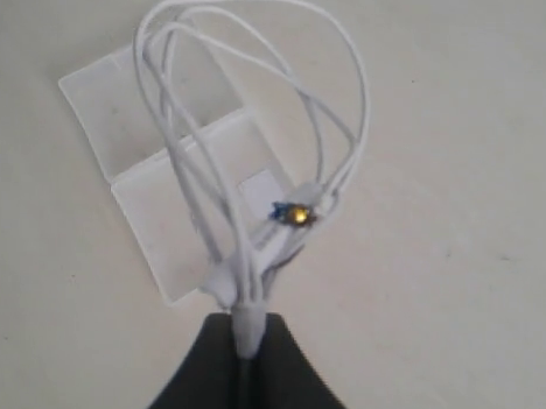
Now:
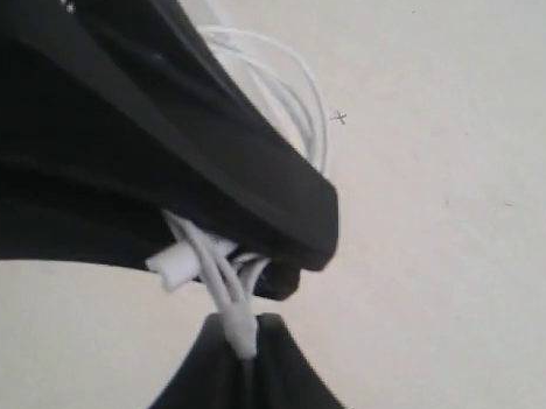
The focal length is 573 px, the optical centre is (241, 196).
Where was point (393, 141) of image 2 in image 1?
[396, 198]
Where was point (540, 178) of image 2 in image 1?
[534, 235]
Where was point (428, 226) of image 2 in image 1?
[431, 279]
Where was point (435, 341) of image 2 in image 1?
[440, 391]
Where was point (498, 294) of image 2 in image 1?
[499, 344]
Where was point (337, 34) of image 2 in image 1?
[342, 100]
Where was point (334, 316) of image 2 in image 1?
[342, 365]
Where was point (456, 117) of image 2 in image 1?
[454, 177]
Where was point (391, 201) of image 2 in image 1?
[395, 254]
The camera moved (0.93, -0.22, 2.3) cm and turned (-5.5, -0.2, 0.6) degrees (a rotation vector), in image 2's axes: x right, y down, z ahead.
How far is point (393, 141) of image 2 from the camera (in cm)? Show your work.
Same point in image 1: (396, 198)
Lens distortion: small
Without the rotation = (396, 198) rotated by (5.5, 0.2, -0.6) degrees = (399, 141)
Parallax in x = 399 - 393 = 6 px, too small to triangulate
Depth by eye ≈ 34.9 cm
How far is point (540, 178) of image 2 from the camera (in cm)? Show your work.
Same point in image 1: (534, 235)
Lens distortion: small
Without the rotation = (534, 235) rotated by (5.5, 0.2, -0.6) degrees = (536, 177)
Parallax in x = 536 - 540 = -4 px, too small to triangulate
Depth by eye ≈ 33.1 cm
